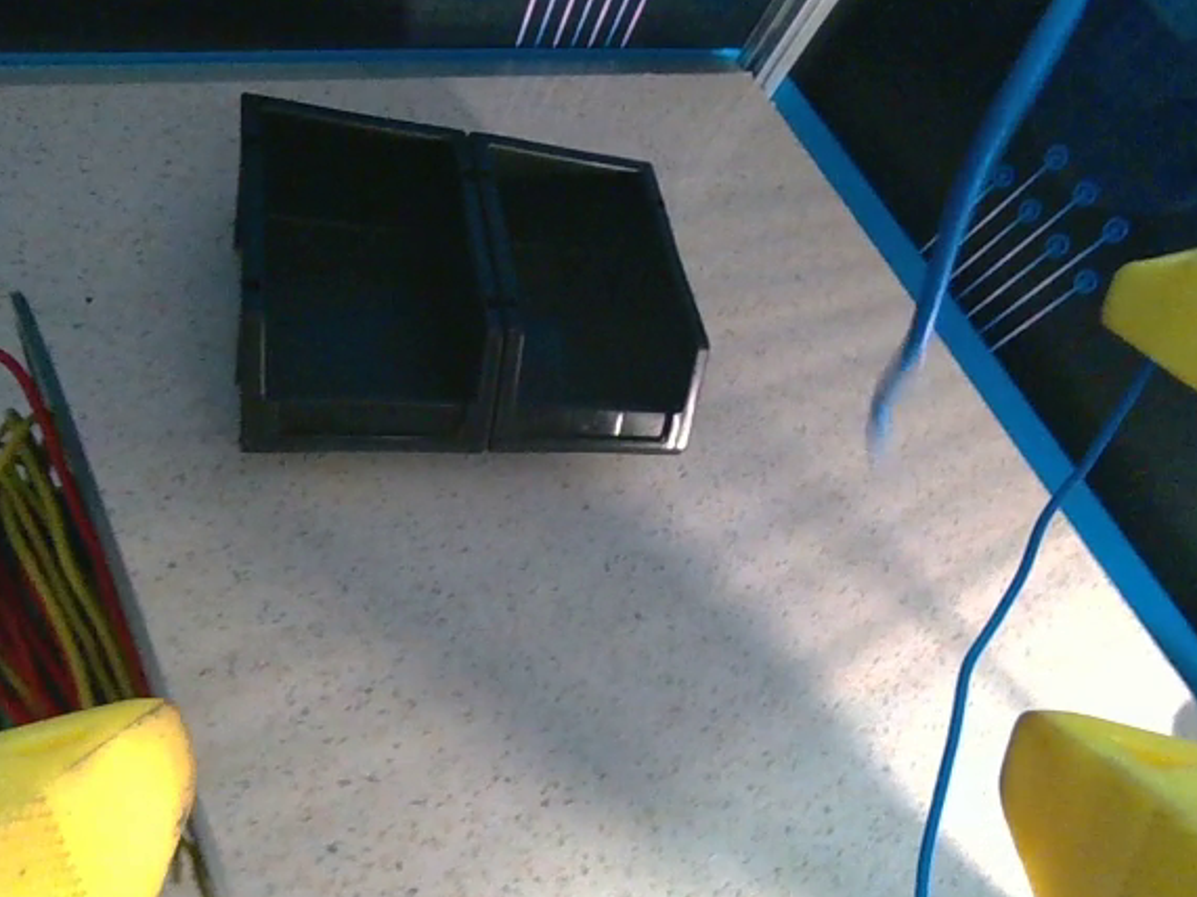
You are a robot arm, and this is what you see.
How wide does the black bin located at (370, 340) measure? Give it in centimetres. 11.9 centimetres.
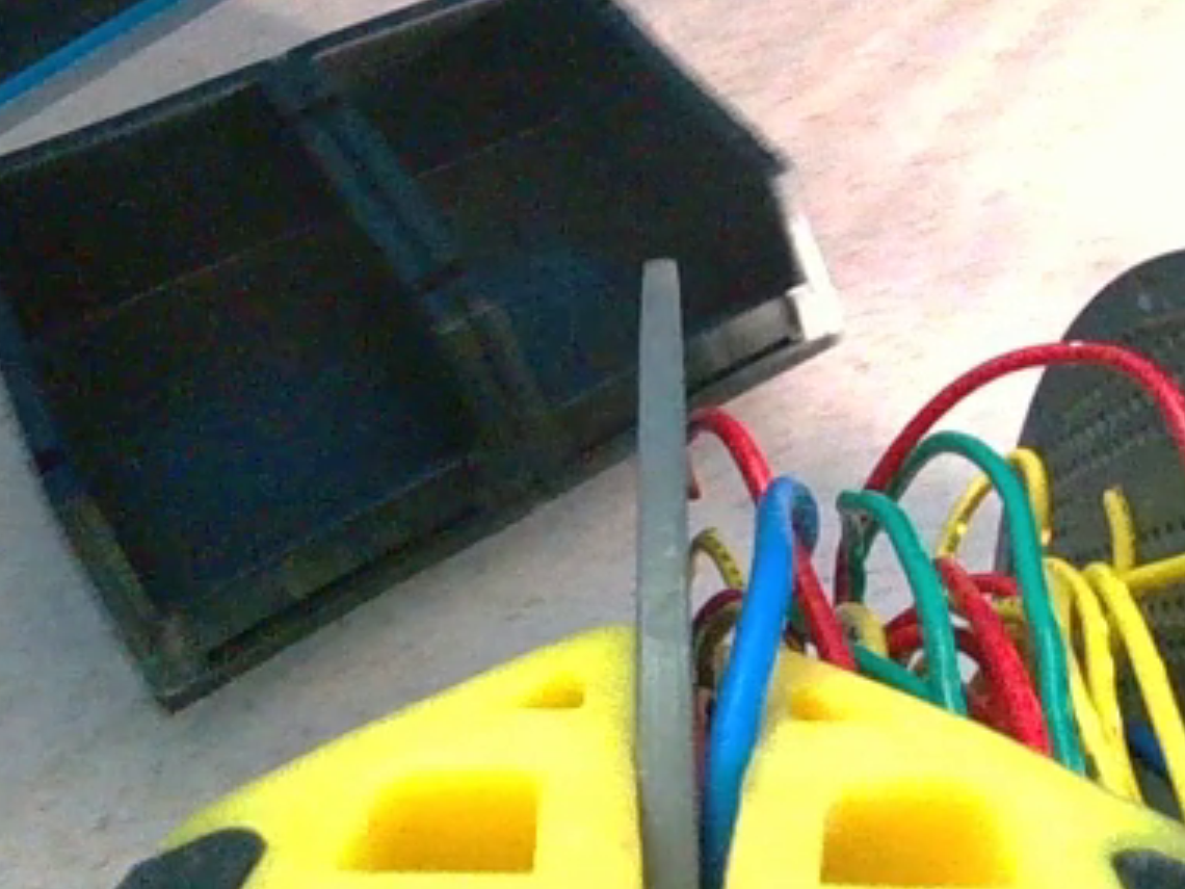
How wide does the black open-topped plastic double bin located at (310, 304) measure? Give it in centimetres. 23.8 centimetres.
